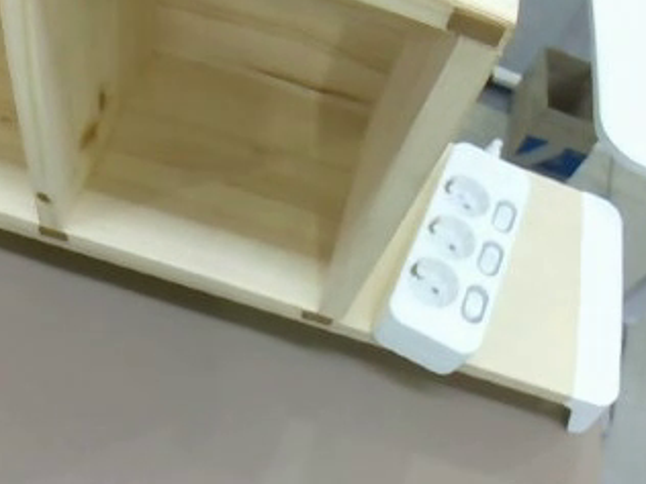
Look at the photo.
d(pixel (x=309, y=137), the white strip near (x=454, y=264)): 14.8 cm
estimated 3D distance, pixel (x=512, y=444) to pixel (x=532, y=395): 4.8 cm
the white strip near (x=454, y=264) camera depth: 51.5 cm
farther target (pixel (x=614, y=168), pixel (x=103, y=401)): pixel (x=614, y=168)
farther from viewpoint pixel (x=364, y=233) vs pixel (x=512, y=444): pixel (x=512, y=444)
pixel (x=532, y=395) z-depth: 57.9 cm
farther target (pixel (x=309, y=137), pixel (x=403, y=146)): pixel (x=309, y=137)
